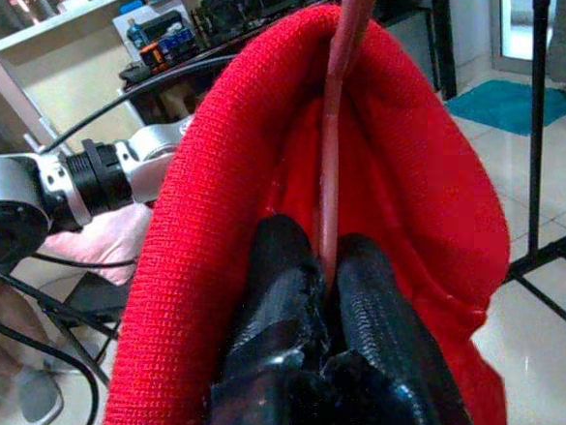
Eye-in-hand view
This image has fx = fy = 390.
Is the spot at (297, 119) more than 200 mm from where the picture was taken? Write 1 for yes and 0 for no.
0

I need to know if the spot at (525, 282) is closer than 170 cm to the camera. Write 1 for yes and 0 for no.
1

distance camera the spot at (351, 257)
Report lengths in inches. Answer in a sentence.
The estimated depth of the spot at (351, 257) from the camera is 3.4 in.

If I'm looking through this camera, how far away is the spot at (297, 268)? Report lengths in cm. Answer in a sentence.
The spot at (297, 268) has a depth from the camera of 7.2 cm.

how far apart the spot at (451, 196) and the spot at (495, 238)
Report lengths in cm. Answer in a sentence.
In the real scene, the spot at (451, 196) and the spot at (495, 238) are separated by 1.9 cm, point to point.

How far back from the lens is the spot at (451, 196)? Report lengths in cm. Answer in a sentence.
The camera sees the spot at (451, 196) at a depth of 10.4 cm.

